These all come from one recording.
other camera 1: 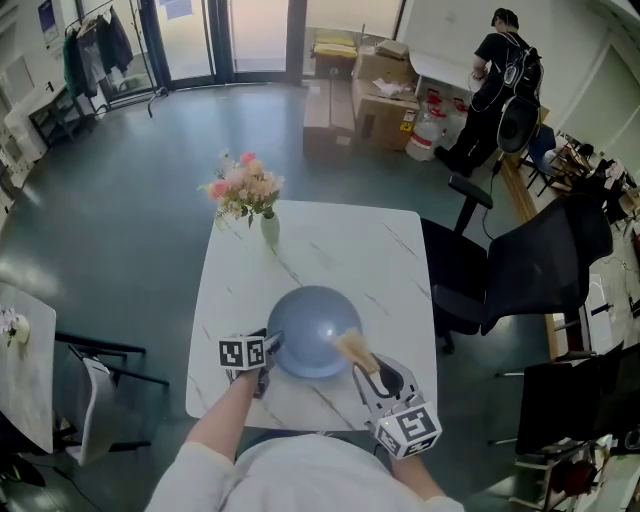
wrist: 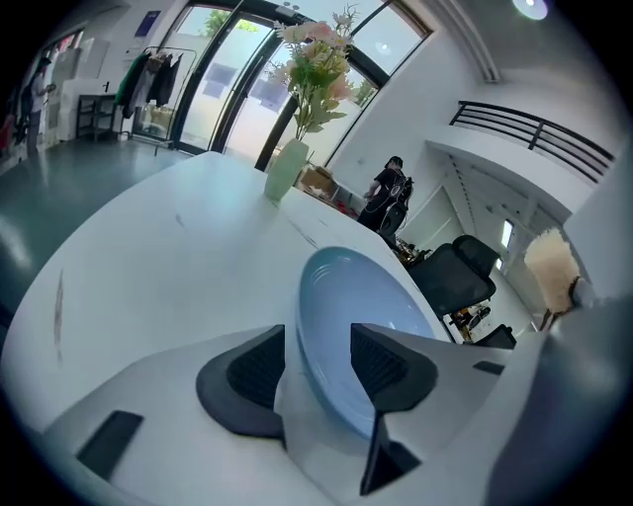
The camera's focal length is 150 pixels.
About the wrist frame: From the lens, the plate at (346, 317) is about 17 cm away.
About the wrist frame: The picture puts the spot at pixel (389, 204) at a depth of 169 cm.
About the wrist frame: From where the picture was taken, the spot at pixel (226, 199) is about 21 cm away.
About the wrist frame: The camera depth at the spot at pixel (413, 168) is 238 cm.
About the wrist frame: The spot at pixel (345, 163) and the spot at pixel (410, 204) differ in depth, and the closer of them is the spot at pixel (345, 163).
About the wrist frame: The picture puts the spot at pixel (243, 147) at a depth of 197 cm.
